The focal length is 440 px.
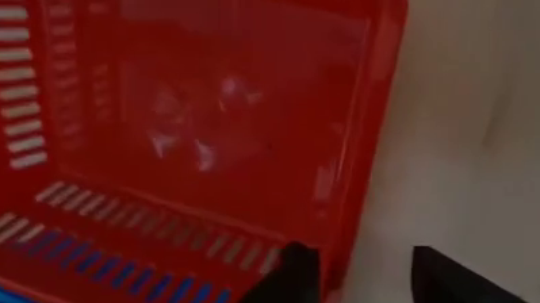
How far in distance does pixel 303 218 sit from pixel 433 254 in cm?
8.2

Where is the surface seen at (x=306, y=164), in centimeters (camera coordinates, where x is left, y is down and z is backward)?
(-1.4, 0.5, -16.3)

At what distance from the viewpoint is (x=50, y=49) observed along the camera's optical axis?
0.187 meters

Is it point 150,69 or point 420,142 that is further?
point 150,69

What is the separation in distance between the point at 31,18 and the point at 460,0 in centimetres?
15.4

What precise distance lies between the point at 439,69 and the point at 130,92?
116 millimetres

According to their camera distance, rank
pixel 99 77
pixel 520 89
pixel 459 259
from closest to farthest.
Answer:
pixel 520 89 < pixel 459 259 < pixel 99 77

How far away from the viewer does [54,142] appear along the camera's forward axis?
20.0cm

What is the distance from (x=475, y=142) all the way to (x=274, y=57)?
0.243ft

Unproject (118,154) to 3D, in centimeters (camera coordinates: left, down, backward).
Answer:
(6.2, 0.2, -19.3)

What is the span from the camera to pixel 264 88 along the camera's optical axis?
159mm

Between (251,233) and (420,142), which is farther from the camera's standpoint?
(251,233)

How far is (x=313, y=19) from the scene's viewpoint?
0.471 ft

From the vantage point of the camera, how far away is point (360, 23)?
0.139m

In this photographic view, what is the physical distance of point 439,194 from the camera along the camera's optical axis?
15.2cm

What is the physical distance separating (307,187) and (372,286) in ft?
0.171

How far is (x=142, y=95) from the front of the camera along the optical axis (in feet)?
0.587

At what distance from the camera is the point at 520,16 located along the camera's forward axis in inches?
4.88

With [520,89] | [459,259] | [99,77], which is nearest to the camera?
[520,89]

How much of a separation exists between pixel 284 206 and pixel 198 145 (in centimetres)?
4.1

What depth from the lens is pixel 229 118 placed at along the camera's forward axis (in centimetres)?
16.8

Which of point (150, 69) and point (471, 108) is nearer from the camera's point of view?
point (471, 108)

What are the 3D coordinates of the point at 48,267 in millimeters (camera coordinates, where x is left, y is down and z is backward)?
(78, 41, -164)
